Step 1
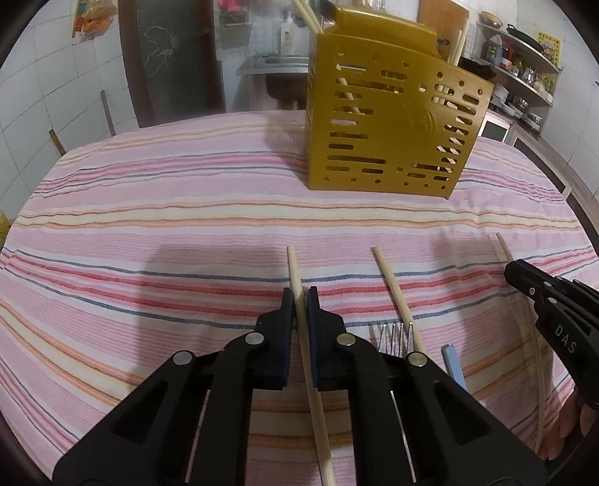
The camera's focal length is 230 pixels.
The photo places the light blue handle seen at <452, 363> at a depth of 9.9 cm.
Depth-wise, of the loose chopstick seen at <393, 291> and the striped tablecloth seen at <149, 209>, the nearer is the loose chopstick.
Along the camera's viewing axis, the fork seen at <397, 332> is 11.5 cm out.
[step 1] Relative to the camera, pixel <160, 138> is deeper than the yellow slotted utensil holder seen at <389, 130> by 10.3 cm.
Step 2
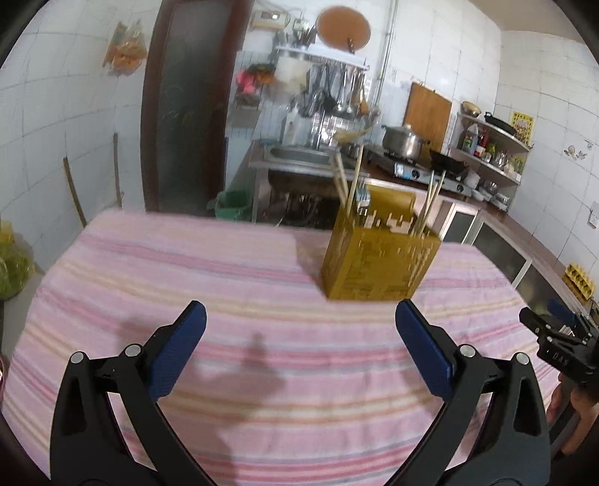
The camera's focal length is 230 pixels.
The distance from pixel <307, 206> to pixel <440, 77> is 152.6 cm.
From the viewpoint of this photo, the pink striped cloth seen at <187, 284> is 29.7 cm away.
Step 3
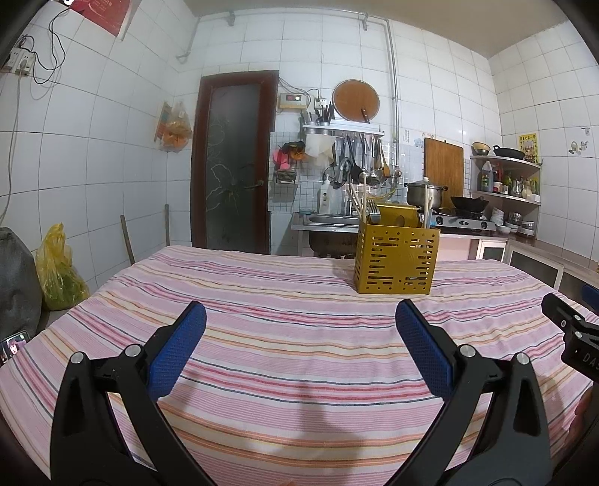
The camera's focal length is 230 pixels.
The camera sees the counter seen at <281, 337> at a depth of 27.0 cm.
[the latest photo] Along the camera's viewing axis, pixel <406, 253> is 38.8 cm out.
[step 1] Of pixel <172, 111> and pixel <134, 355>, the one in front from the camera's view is pixel <134, 355>.
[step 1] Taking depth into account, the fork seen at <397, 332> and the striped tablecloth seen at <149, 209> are 20.9 cm apart.
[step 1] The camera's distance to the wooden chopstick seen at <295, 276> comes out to 13.2 cm.
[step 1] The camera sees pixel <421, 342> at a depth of 10.7 cm.
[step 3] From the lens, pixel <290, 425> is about 14.3 cm away.
